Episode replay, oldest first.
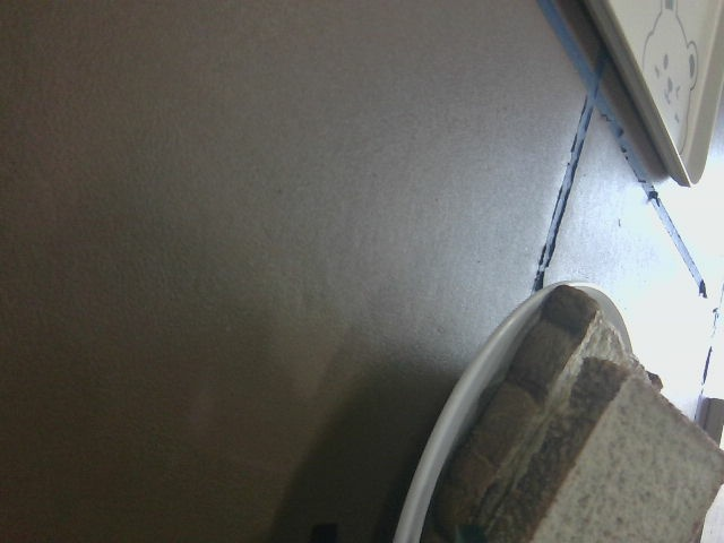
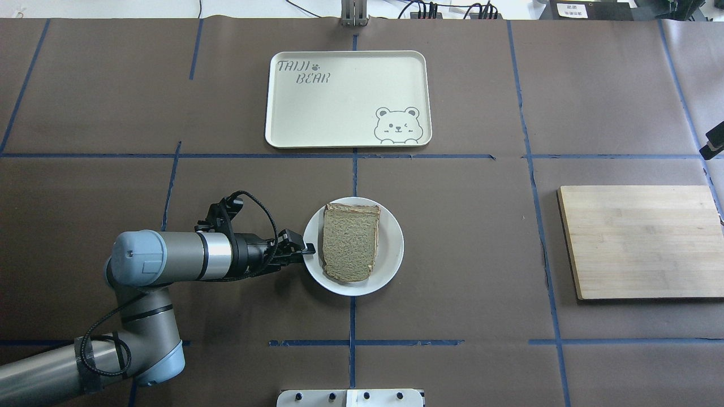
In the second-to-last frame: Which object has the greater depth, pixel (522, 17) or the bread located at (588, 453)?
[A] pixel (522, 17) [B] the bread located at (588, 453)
[A]
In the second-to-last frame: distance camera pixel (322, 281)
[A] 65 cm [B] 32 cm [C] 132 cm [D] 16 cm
[D]
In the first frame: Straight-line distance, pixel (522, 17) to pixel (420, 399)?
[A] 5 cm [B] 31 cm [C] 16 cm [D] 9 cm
[C]
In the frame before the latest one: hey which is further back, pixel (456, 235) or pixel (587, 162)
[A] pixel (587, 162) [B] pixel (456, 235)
[A]
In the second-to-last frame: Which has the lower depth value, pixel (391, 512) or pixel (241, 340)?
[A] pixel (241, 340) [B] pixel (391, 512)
[A]
